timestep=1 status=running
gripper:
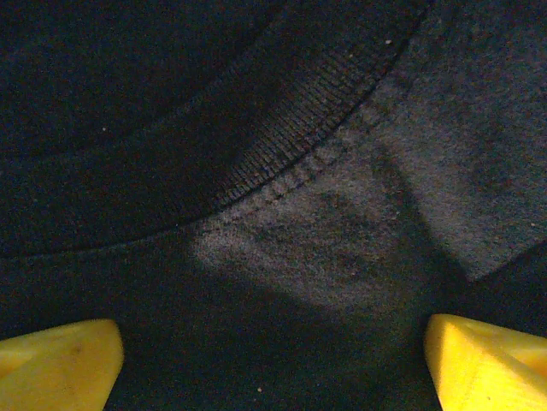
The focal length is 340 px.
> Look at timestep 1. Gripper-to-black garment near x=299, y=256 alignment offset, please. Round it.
I'd say 1cm to the right and 2cm up.
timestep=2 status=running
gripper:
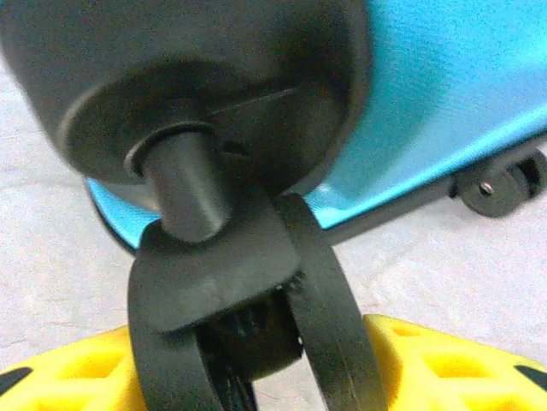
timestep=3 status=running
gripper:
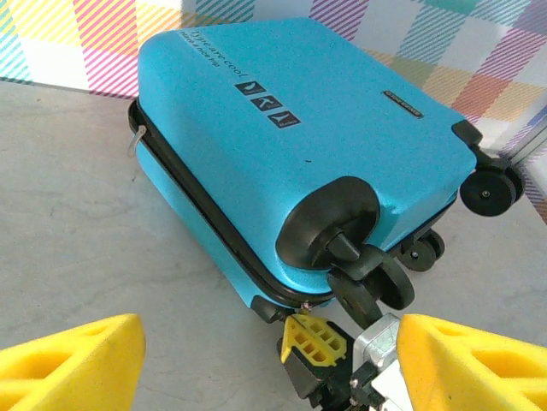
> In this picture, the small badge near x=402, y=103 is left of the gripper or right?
The answer is right.
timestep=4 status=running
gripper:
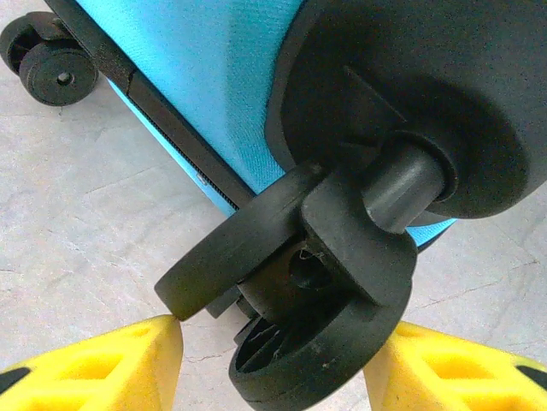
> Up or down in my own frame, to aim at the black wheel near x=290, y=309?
That's a move up.
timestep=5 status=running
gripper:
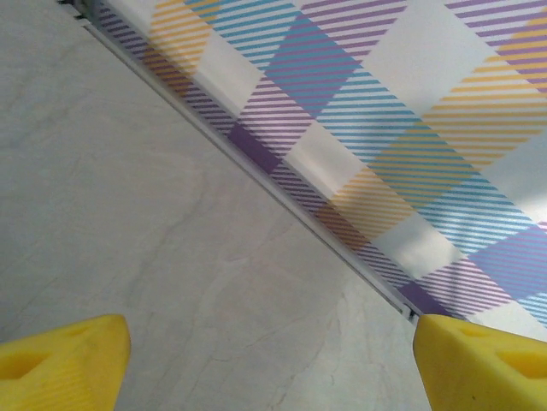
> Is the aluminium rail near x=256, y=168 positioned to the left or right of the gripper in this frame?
Hmm, left.
